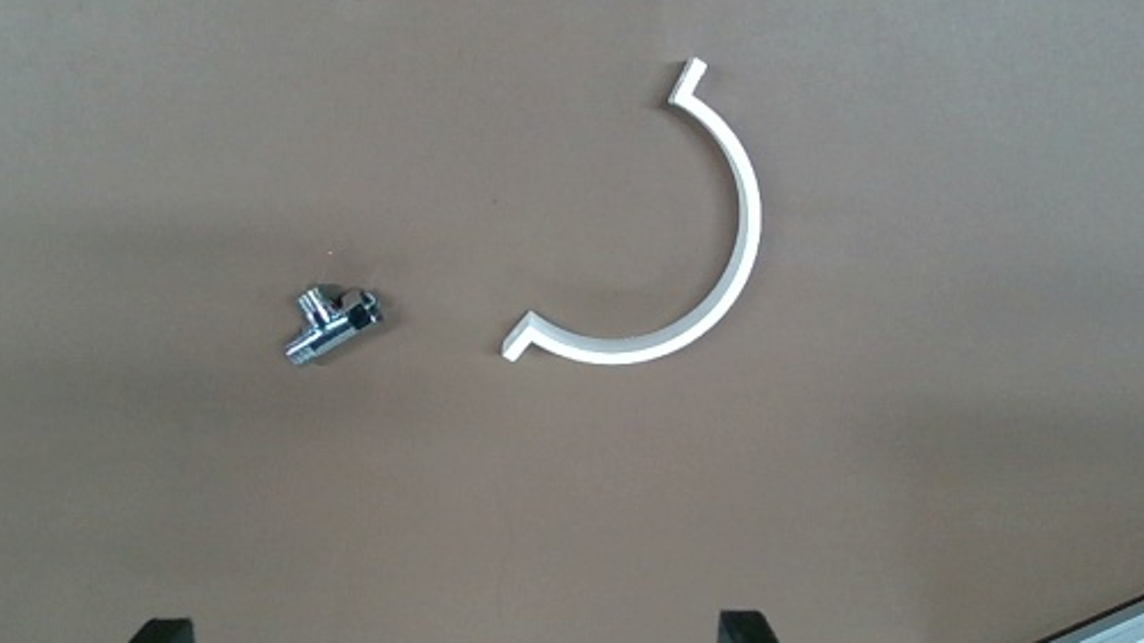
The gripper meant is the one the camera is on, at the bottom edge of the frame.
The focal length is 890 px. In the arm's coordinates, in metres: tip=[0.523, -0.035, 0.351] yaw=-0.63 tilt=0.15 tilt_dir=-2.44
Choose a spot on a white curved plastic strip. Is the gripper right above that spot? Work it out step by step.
White curved plastic strip: at (589, 348)
Where the gripper would land: (520, 263)
Offset right in the picture ≈ 0.038 m
Offset up in the picture ≈ -0.048 m
Picture right, in the arm's axes = (cos(yaw), sin(yaw)) = (cos(-0.63), sin(-0.63)) = (0.808, -0.589)
Picture up, in the arm's axes = (-sin(yaw), cos(yaw)) = (0.589, 0.808)
Move = offset right · picture right + offset up · picture up = 0.038 · (0.808, -0.589) + (-0.048) · (0.589, 0.808) = (0.002, -0.061) m
Target = tip + move = (0.523, -0.035) + (0.002, -0.061) = (0.525, -0.096) m
Distance to move = √(0.002² + (-0.061)²) = 0.061 m
Lined up (within 0.02 m)? 0.061 ≥ 0.02, so no
